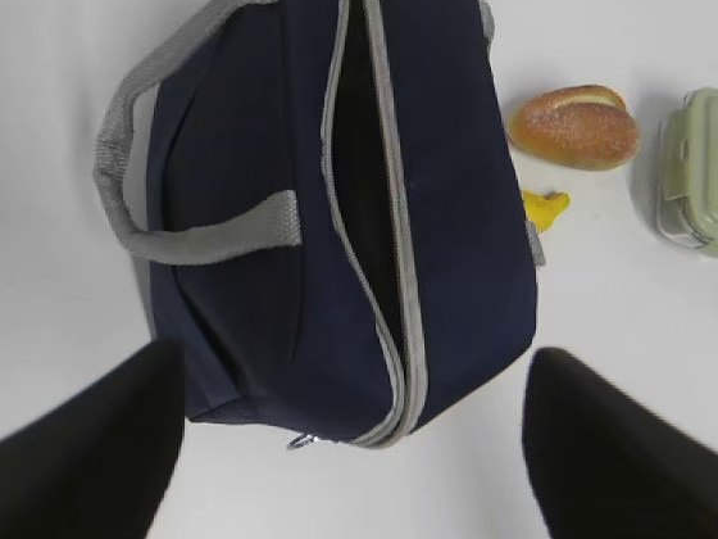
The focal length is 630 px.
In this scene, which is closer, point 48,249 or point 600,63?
point 48,249

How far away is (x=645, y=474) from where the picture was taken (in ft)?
0.26

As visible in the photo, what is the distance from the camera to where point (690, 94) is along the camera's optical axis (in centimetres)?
52.3

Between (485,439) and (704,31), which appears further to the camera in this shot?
(704,31)

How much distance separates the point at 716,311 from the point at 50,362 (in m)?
0.50

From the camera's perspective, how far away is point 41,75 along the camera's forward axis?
1.300ft

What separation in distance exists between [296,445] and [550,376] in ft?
1.00

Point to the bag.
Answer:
(260, 185)

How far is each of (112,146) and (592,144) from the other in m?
0.35

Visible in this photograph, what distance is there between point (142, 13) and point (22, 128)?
4.56 inches

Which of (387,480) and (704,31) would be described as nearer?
(387,480)

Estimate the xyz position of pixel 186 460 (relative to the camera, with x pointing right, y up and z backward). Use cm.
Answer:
(-10.0, -11.0, -37.1)

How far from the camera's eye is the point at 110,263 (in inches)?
15.05

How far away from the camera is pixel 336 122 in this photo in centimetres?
21.1

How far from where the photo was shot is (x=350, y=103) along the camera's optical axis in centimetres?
21.1

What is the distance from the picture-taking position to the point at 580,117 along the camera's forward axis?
479 mm

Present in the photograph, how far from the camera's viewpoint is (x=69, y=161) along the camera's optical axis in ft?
1.28

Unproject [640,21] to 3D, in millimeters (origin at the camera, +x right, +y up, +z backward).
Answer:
(261, 230, -584)
